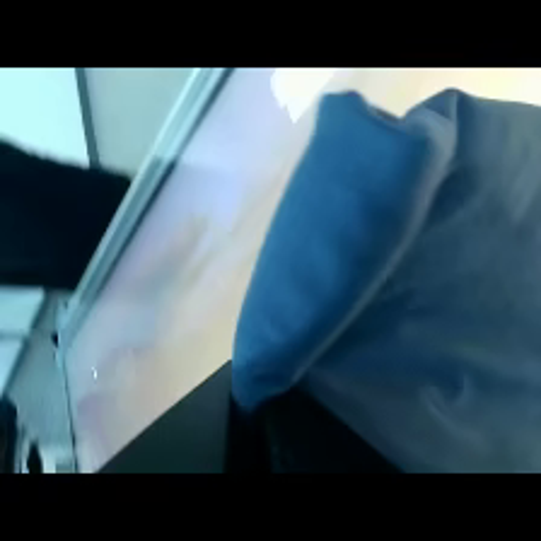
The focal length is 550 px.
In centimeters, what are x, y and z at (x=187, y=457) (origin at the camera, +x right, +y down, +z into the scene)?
(-0.9, 3.0, 10.4)

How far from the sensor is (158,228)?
0.807 metres

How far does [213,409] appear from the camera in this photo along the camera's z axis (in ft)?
0.419

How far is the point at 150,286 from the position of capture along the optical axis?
2.688 feet

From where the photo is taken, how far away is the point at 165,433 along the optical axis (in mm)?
116

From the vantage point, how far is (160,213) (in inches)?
31.63

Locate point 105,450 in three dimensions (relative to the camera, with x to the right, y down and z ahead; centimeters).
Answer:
(-22.0, 25.4, 93.7)

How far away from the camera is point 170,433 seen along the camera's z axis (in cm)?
11.6

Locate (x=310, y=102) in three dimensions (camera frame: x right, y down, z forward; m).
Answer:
(0.073, -0.191, 0.535)

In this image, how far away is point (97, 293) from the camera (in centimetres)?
99.7

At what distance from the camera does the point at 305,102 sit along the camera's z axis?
1.772 ft

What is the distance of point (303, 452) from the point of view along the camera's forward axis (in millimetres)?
108

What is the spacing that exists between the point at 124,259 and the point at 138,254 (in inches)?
2.15
